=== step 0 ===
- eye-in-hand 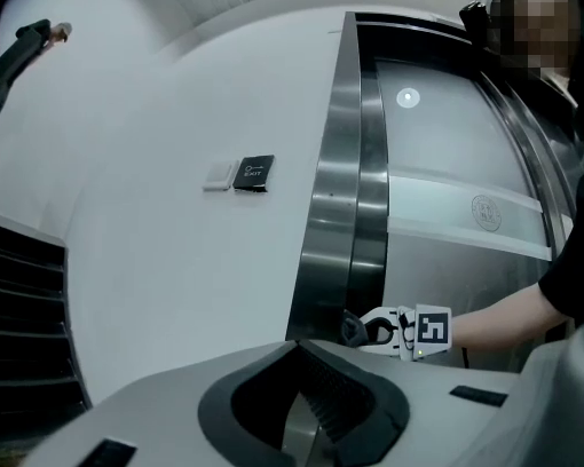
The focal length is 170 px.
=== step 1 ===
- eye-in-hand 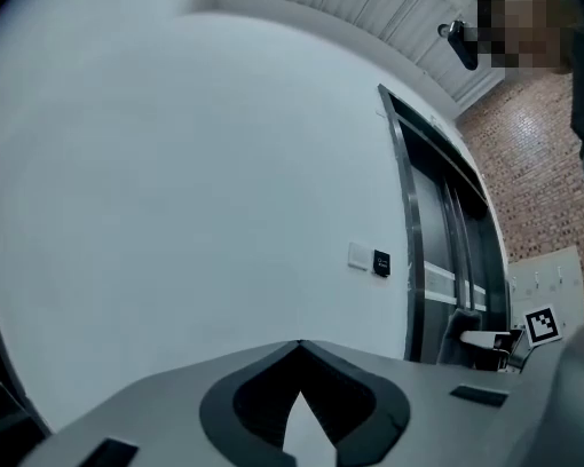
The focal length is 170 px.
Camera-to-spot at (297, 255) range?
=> 36.8 cm
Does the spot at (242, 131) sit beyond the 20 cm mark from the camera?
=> Yes
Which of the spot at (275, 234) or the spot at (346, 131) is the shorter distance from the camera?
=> The spot at (275, 234)
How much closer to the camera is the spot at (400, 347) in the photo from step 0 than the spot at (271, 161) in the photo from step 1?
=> 19.2 cm
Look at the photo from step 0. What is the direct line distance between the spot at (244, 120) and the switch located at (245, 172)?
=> 22.7 cm
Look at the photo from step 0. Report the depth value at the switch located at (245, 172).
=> 38.7 cm
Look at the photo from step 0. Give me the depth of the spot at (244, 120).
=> 48.0 cm
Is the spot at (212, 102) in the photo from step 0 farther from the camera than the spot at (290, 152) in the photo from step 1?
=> Yes
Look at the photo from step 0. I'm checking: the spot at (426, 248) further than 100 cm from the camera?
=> No
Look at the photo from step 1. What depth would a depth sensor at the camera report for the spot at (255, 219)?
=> 36.7 cm
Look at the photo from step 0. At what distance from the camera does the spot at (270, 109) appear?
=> 46.5 cm
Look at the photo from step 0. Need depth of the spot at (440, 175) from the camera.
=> 43.7 cm
